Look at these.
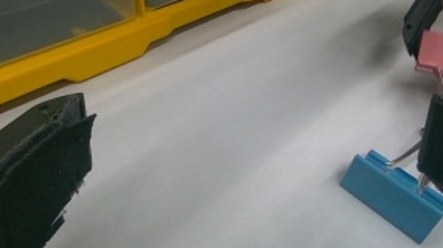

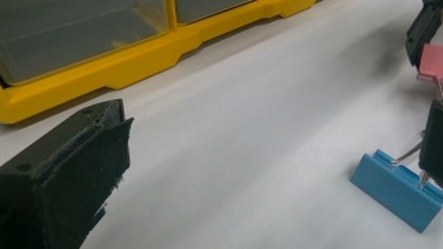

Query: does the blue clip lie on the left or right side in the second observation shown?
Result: right
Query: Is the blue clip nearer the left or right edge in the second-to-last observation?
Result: right
